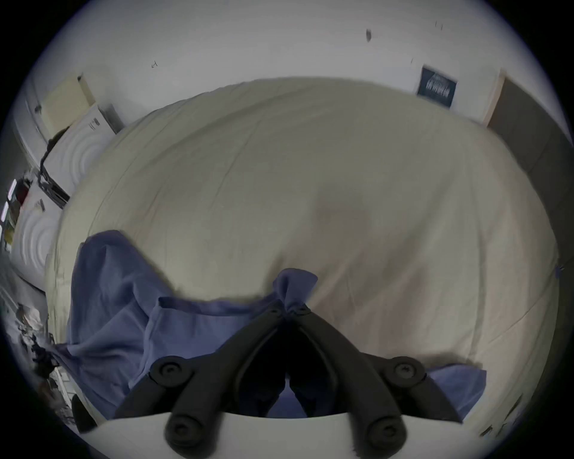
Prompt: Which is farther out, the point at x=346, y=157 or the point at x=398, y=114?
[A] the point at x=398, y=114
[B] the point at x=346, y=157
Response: [A] the point at x=398, y=114

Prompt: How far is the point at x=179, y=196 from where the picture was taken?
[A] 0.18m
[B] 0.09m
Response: [A] 0.18m

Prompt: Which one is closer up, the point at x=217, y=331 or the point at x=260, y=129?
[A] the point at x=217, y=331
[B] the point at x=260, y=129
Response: [A] the point at x=217, y=331

